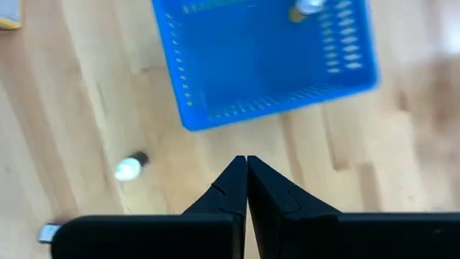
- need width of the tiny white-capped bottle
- about 19 millimetres
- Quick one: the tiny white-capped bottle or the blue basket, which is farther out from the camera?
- the blue basket
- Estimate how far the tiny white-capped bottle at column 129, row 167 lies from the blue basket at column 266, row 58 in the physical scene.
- about 161 millimetres
